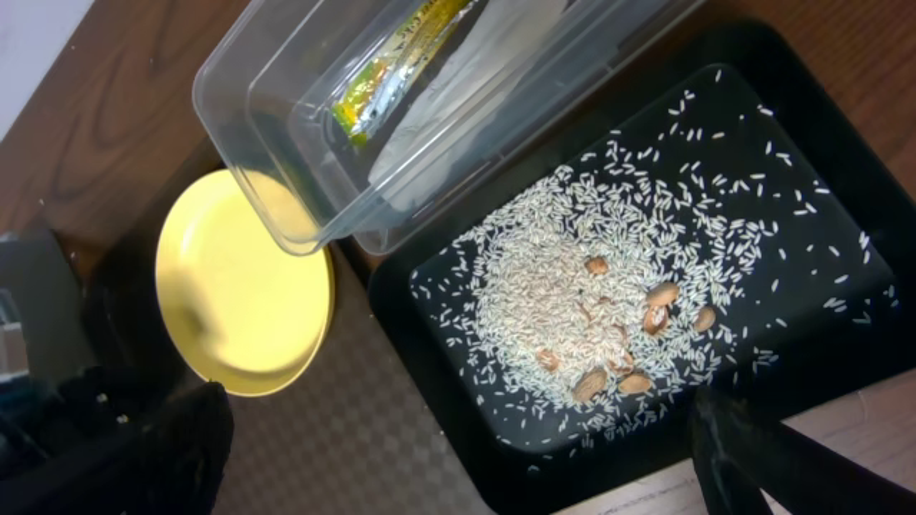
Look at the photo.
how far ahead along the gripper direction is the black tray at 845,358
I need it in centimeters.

The black tray at 845,358 is 13.0 cm ahead.

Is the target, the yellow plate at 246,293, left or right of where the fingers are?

Hmm, left.

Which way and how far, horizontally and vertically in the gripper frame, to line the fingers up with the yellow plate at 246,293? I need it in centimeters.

It's 17.9 cm left and 12.3 cm down in the gripper's frame.

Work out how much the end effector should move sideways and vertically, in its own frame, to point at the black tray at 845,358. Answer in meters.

To line the gripper up with the black tray at 845,358 in its own frame, it should move 0.207 m right and 0.080 m down.

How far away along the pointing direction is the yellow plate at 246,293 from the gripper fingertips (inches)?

10.7 in.

